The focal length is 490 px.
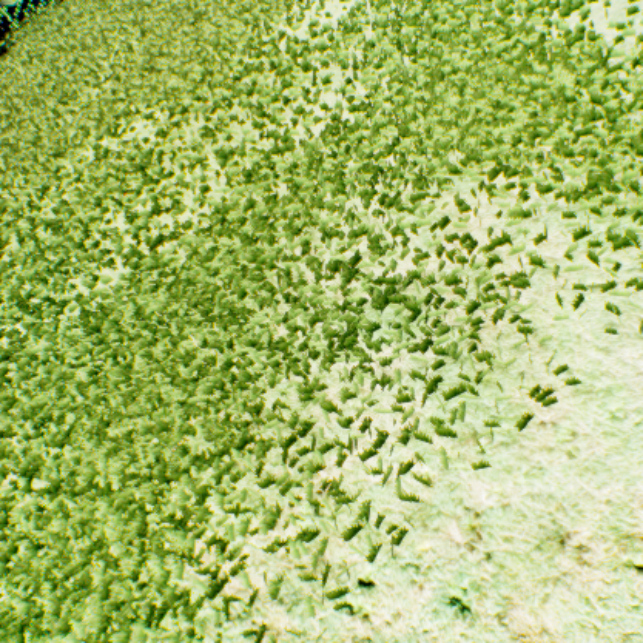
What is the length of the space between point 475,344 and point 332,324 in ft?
3.41

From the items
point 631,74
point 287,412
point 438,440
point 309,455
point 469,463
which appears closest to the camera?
point 469,463

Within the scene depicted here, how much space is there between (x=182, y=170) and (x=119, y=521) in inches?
164

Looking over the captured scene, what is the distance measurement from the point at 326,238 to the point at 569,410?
7.53 ft

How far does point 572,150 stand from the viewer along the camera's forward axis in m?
3.26

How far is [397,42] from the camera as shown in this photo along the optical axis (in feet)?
18.3

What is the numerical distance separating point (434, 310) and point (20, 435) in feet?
11.2

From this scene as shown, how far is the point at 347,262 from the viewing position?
3627 millimetres

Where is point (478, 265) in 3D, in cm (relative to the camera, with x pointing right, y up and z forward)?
(102, 36, 308)

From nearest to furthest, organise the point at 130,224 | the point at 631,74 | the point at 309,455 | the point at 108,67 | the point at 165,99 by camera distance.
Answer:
the point at 309,455, the point at 631,74, the point at 130,224, the point at 165,99, the point at 108,67

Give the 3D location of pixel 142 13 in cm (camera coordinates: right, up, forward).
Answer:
(-440, 776, 1314)

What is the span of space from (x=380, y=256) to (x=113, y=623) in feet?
8.92

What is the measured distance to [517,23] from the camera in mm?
4635

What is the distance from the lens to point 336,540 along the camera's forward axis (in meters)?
2.48

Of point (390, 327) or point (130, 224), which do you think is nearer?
point (390, 327)

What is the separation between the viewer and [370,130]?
4.65m

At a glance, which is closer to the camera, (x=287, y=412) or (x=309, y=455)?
(x=309, y=455)

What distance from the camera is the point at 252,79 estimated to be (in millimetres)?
6771

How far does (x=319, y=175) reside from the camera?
456 centimetres

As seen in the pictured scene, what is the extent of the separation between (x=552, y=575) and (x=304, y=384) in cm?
174

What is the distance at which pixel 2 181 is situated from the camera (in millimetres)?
9139

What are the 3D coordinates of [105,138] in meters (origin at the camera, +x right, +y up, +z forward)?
(-3.26, 2.82, 8.08)

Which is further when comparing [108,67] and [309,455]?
[108,67]
